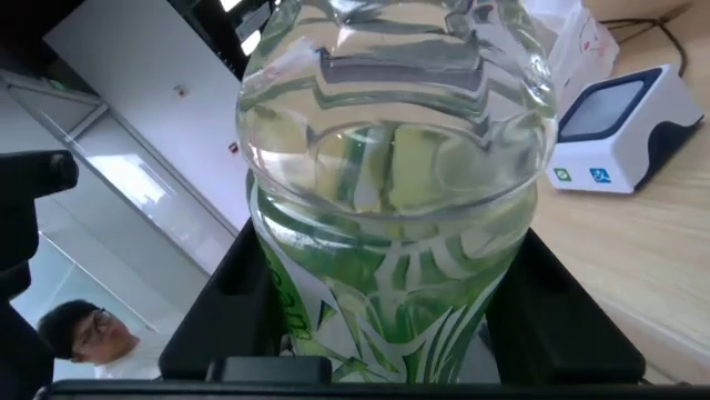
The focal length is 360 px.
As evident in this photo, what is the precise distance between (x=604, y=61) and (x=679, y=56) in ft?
0.339

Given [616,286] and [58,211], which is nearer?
[616,286]

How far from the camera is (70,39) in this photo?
2610mm

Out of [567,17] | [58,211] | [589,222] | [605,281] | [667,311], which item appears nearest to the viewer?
[667,311]

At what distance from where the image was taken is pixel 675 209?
11.77 inches

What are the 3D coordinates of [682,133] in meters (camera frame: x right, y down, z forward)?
(0.313, -0.062, 0.346)

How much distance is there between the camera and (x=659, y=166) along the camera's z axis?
0.342 metres

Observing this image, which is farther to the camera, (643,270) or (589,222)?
(589,222)

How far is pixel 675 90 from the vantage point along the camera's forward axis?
13.68 inches

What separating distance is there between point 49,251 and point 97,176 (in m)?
0.480

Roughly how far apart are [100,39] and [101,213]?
1421 mm

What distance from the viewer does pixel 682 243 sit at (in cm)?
27.4

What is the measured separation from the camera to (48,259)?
2025 millimetres

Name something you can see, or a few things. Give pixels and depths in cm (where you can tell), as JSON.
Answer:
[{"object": "bottle", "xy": [394, 222]}, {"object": "scanner", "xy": [621, 128], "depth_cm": 34.2}]

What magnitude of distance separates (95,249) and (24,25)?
5.930 feet

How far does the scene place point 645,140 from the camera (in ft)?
1.121

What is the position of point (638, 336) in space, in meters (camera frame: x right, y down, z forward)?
(0.196, 0.095, 0.250)

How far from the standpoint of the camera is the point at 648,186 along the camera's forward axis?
13.21 inches
